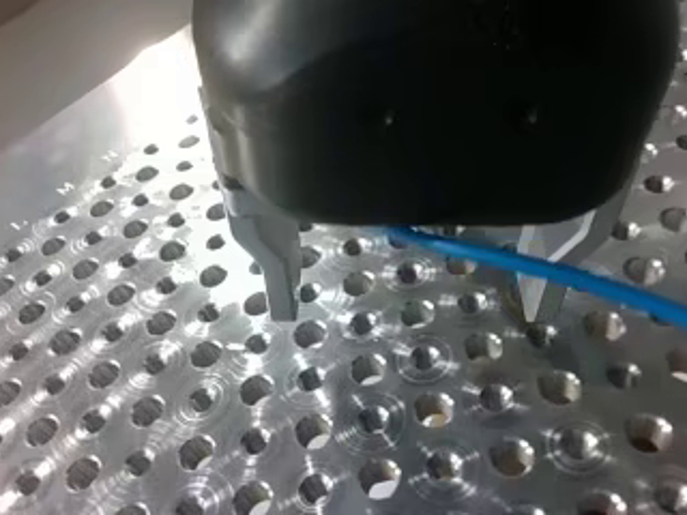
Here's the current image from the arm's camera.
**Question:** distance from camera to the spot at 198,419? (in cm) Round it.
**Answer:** 16

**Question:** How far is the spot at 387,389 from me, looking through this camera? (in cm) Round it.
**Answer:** 15

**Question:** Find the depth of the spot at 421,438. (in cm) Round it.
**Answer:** 14

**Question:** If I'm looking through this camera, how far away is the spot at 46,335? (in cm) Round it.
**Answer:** 19

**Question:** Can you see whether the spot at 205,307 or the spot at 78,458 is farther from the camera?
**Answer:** spot at 205,307

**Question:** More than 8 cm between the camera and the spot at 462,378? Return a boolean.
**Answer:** true

